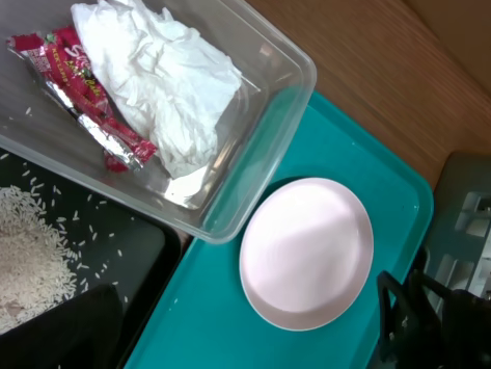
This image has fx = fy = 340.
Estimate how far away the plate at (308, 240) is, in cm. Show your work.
Actual span ≈ 19.2 cm
Edges: (306, 179), (306, 330)
Span in the image = 330 − 179 = 151 px
Depth = focal length × actual span ÷ span in the image = 340 × 19.2 ÷ 151 = 43.2 cm
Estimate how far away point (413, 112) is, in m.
0.501
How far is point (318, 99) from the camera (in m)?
0.412
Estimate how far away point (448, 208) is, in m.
0.494
